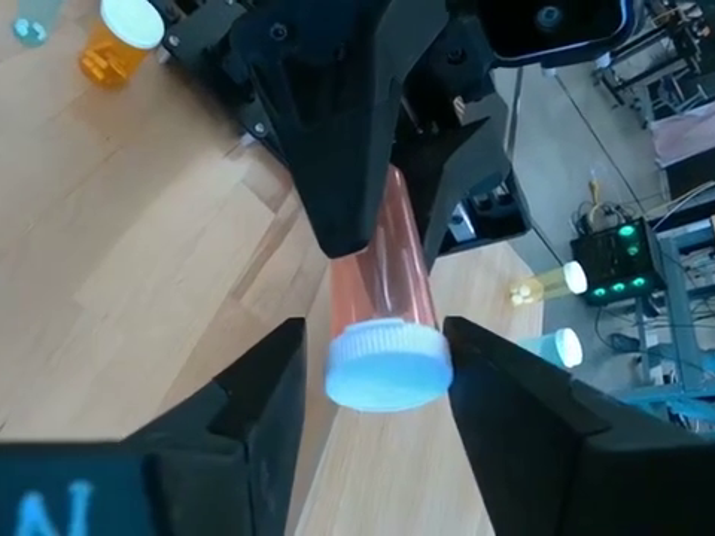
### How far apart, point to point, are the white cap at (389, 367) and the spot at pixel (374, 300)? Answer in a sentence.
distance from the white cap at (389, 367) to the spot at pixel (374, 300) is roughly 0.017 m

### Tell me how far into the scene the spot at pixel (461, 99) sits, measured from the camera. Answer in a sentence.
The camera is separated from the spot at pixel (461, 99) by 0.194 m.

### camera to the white cap at (389, 367) distance pls
Answer in a sentence.
The distance between the lens and the white cap at (389, 367) is 0.100 m.

### The spot at pixel (276, 149) is less than 0.31 m from camera, true?
no

### From where this photo was taken, how far away is the spot at pixel (54, 416)? Answer in a sentence.
The range from the camera to the spot at pixel (54, 416) is 0.288 m.

### At what distance from the camera does the spot at pixel (642, 386) appear? Answer in a sentence.
The estimated depth of the spot at pixel (642, 386) from the camera is 3.466 m.

